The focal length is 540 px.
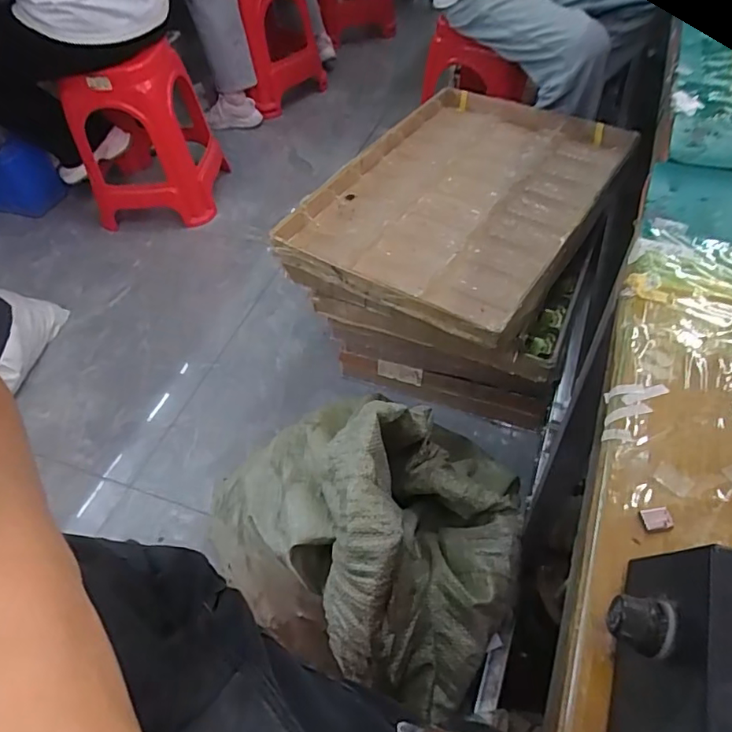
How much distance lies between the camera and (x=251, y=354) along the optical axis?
1361mm

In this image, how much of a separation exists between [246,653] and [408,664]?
293 mm

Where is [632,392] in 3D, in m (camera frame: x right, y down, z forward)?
(0.114, 0.011, 0.231)

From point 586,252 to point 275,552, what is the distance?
762mm

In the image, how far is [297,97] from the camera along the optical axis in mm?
2060

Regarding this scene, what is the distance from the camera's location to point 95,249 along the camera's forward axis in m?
1.639

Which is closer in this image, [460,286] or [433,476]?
[433,476]

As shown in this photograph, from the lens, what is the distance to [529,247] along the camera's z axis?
0.932m

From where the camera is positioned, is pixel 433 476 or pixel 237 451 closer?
pixel 433 476

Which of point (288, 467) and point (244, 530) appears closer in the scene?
point (288, 467)

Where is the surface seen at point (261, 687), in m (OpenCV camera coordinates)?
(-0.063, 0.193, 0.323)

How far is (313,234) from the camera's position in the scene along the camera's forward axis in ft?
3.389

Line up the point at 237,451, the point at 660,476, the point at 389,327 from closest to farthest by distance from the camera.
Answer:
the point at 660,476, the point at 389,327, the point at 237,451

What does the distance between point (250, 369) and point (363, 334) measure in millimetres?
390

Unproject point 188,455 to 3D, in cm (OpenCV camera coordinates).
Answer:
(-37.7, 19.0, 114.4)

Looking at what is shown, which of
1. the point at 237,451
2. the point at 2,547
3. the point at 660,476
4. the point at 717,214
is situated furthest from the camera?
the point at 237,451

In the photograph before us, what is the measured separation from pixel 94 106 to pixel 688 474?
1591mm

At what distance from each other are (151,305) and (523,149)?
104.3cm

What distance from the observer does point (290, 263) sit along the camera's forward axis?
99.5 cm

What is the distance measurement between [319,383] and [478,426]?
0.365 m

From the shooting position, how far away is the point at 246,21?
1752 mm

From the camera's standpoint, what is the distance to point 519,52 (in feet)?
4.150

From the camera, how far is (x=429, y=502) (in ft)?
2.402
